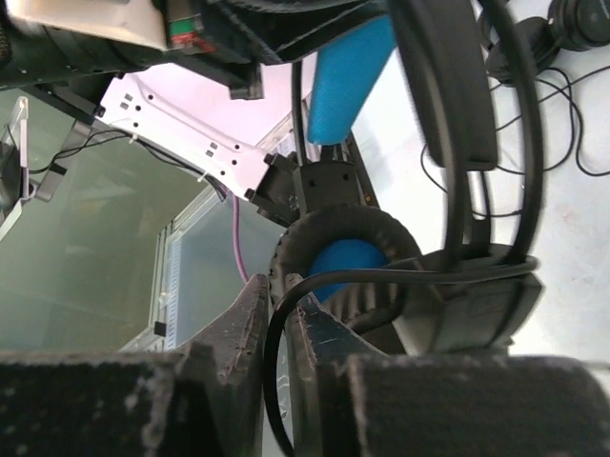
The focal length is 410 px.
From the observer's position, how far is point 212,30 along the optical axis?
0.131 metres

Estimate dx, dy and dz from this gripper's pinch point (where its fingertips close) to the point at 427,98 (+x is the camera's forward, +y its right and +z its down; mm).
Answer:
(-9, 51, -62)

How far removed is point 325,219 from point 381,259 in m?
0.043

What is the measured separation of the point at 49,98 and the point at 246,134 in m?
0.454

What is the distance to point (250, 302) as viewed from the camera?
0.355 ft

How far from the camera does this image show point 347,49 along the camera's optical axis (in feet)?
0.708

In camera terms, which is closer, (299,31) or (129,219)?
(299,31)

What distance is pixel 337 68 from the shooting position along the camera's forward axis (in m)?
0.224

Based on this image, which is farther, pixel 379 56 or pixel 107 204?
pixel 107 204

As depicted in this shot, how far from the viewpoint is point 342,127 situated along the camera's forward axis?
0.259 meters

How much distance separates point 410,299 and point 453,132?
0.067 metres

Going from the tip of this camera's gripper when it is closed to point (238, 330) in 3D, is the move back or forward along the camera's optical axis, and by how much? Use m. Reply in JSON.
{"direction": "back", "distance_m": 0.060}

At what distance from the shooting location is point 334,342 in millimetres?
82

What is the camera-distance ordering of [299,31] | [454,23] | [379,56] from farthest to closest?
[379,56]
[299,31]
[454,23]

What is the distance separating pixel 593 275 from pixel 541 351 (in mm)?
75

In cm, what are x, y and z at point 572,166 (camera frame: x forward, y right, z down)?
(39.7, 24.9, -5.8)

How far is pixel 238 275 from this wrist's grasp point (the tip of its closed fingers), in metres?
0.589

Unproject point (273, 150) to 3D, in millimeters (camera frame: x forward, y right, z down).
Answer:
(803, -64, -152)

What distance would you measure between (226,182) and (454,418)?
1.514 feet

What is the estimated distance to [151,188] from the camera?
1504 mm

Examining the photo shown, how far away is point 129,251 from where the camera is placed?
1.574 m

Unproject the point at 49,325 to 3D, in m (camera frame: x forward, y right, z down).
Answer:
(1.553, -1.016, 0.385)

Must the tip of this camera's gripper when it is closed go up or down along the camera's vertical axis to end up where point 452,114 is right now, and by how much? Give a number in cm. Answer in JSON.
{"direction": "up", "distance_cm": 5.3}

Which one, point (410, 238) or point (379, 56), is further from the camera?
point (410, 238)

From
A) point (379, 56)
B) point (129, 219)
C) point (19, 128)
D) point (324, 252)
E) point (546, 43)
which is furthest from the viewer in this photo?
point (129, 219)

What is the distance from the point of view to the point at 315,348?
7.8 centimetres

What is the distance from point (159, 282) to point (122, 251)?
71.7 cm
